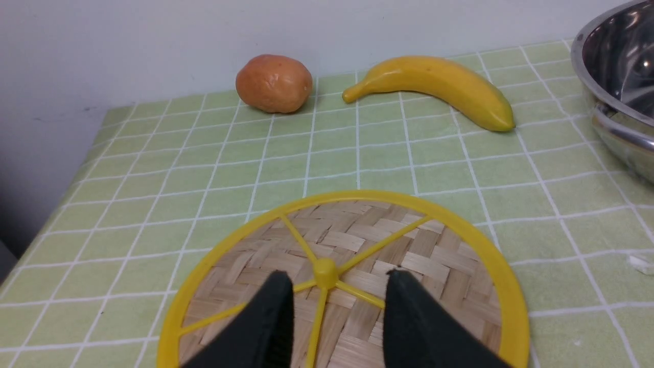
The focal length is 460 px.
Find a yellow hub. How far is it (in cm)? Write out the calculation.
Position in the image: (325, 271)
Opposite edges: (322, 258), (330, 288)
Size in the image = sqrt((330 - 322)^2 + (288 - 258)^2) = 31 px
Real size ≈ 1.9 cm
Depth = focal length * real size / size in the image = 460 * 1.9 / 31 = 28.2 cm
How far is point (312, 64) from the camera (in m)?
0.516
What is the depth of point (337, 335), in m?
0.256
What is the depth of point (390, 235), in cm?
30.7
